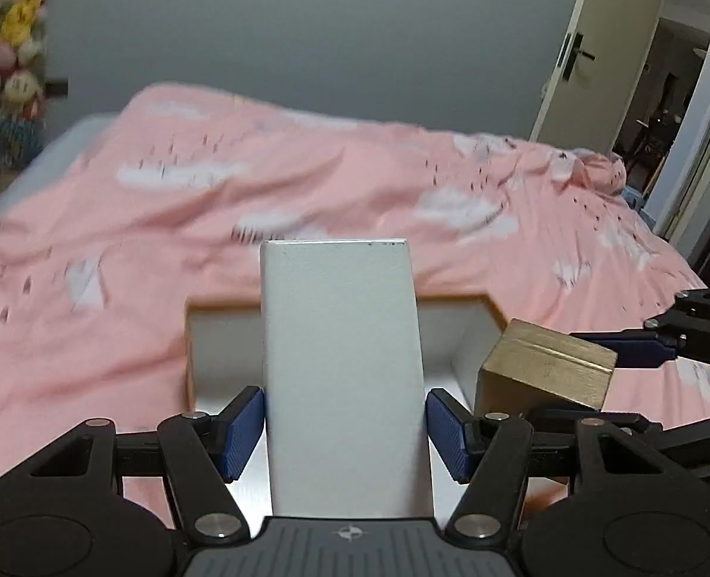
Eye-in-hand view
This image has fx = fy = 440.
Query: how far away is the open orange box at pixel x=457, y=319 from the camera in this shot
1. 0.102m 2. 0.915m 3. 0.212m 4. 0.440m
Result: 4
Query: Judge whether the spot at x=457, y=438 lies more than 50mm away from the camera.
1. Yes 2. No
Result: 1
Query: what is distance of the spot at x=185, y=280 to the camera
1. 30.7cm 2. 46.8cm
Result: 2
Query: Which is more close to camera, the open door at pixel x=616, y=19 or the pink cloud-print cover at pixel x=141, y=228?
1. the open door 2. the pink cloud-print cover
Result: 2
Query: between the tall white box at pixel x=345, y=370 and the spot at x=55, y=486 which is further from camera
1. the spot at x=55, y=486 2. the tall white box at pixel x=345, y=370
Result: 2
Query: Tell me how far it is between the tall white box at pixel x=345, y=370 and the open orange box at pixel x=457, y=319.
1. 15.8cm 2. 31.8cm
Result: 2
